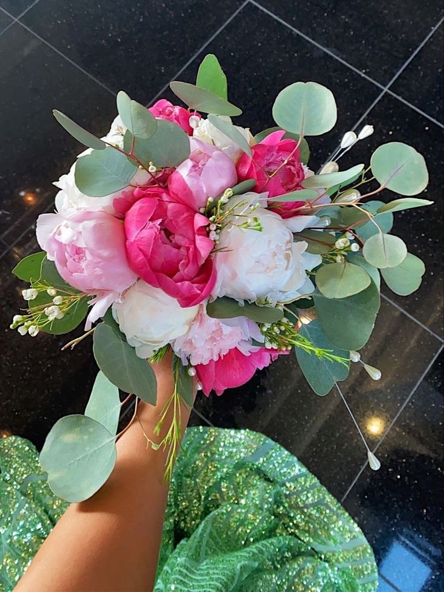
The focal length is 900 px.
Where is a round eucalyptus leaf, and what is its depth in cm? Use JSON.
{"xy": [78, 457], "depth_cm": 76.1}
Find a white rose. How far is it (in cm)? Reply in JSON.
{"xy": [261, 257], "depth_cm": 69.6}
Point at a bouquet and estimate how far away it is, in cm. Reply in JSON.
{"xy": [210, 257], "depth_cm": 71.0}
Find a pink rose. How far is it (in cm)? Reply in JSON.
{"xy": [170, 246], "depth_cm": 69.4}
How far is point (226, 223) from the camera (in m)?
0.70
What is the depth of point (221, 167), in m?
0.71
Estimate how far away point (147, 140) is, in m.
0.71
